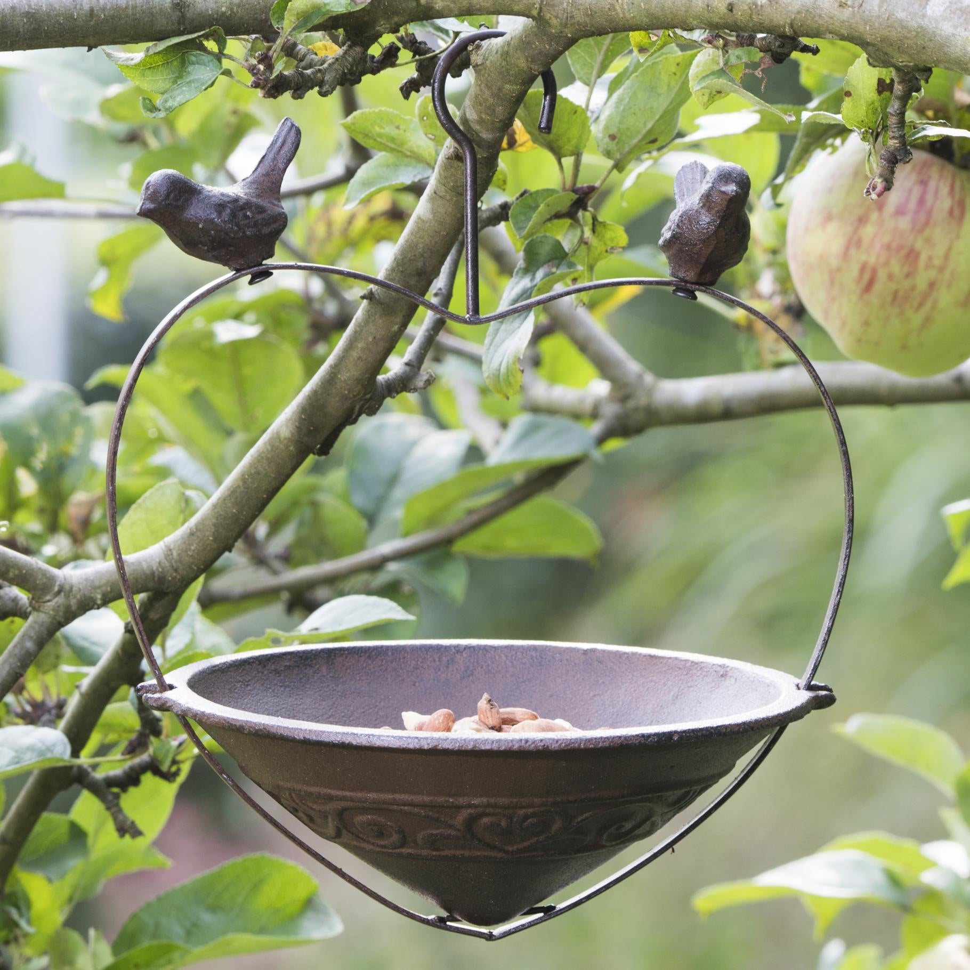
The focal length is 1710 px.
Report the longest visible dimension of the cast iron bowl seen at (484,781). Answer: 0.214 m.
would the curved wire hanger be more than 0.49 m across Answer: No.
